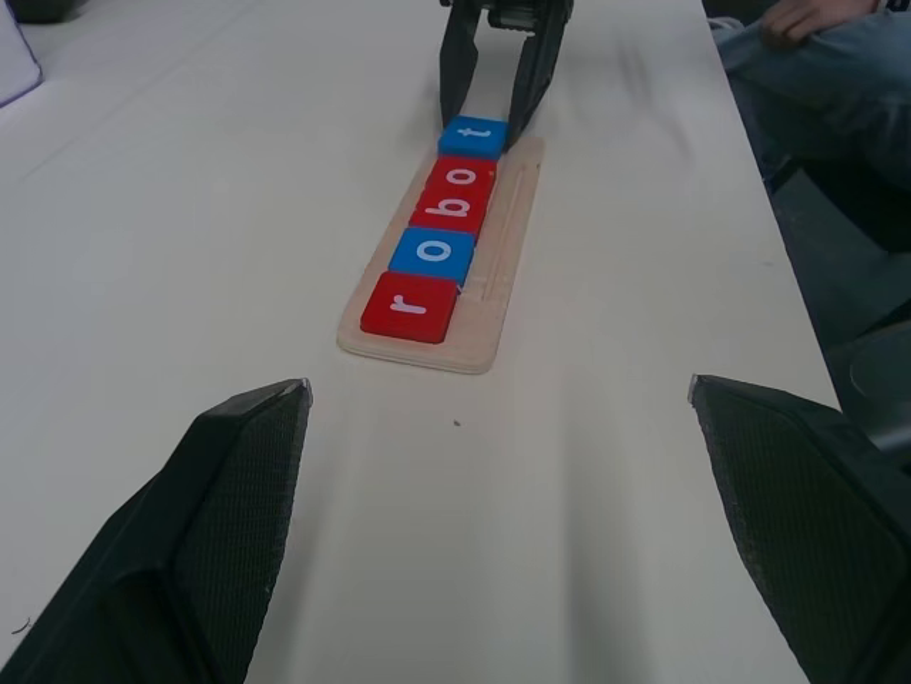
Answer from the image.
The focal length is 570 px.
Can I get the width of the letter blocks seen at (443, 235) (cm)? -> About 3.4 cm.
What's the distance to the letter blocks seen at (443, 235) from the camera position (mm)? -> It's 259 mm away.
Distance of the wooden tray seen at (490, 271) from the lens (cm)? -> About 25.1 cm from the camera.
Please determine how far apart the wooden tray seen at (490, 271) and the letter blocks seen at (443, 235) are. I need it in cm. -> Somewhere around 2.9 cm.
